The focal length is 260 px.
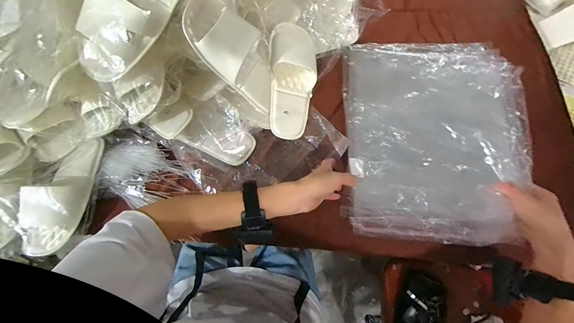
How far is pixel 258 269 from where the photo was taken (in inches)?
25.68

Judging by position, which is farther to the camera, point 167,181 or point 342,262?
point 342,262

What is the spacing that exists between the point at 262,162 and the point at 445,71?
16.64 inches

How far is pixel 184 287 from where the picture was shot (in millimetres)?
629

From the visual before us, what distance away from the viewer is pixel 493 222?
426 mm

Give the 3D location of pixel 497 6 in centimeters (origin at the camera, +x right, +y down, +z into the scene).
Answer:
(53.6, -39.5, 65.8)

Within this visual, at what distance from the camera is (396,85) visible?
53.8 cm

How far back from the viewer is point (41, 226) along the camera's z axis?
45.2 centimetres

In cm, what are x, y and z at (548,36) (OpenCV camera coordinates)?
(70.8, -33.9, 70.2)

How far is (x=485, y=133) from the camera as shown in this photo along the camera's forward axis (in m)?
0.488

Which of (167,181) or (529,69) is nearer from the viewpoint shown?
(167,181)

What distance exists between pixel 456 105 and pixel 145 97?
59.9 cm

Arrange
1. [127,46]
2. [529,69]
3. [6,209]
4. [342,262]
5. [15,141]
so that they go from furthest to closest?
1. [342,262]
2. [529,69]
3. [15,141]
4. [6,209]
5. [127,46]

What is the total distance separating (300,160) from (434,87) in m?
0.312

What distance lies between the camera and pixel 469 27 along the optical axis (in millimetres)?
638

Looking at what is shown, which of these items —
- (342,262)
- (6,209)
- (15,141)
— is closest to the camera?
(6,209)

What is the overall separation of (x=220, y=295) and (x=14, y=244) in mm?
387

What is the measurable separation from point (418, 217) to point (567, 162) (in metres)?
0.352

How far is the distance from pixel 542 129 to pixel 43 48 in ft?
3.320

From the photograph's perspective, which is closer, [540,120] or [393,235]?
[393,235]

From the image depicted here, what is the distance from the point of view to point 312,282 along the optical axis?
66.4 centimetres

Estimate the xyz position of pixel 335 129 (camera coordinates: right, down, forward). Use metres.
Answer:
(0.100, -0.066, 0.537)

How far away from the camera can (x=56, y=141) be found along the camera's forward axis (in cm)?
53.0
